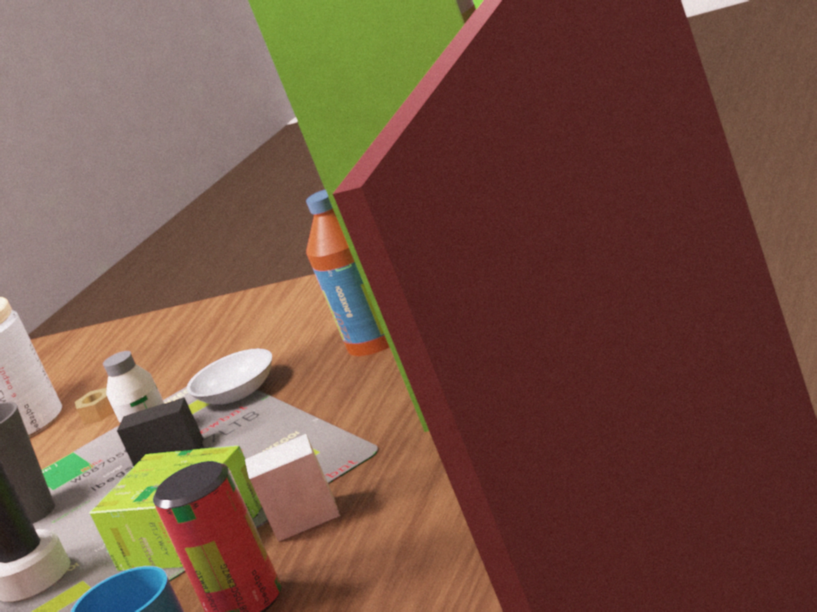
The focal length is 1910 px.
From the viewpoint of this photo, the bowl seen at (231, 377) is 2.03 meters away.
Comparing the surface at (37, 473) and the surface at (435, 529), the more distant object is the surface at (37, 473).
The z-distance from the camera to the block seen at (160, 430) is 1.88 meters.
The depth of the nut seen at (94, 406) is 2.07 meters.
